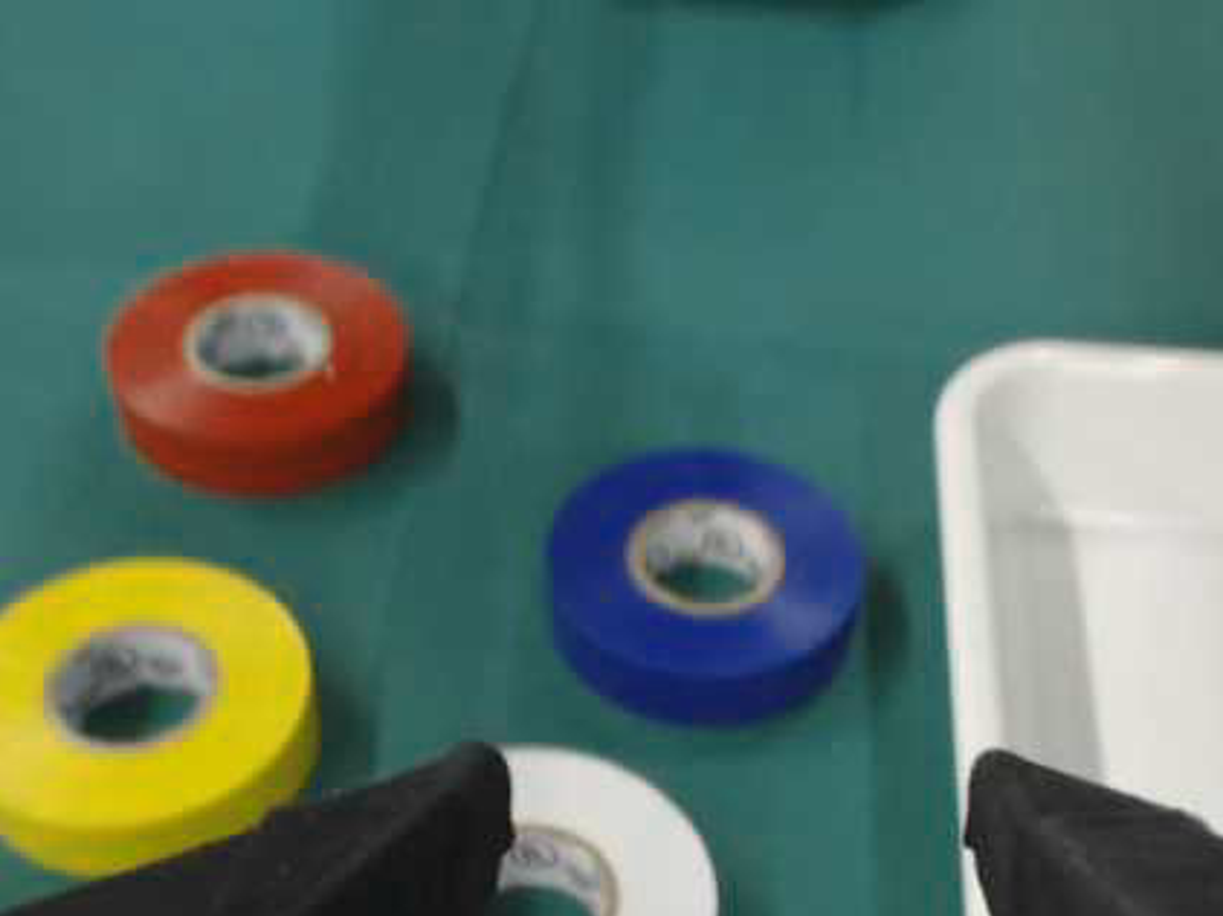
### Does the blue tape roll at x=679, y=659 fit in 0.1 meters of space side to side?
yes

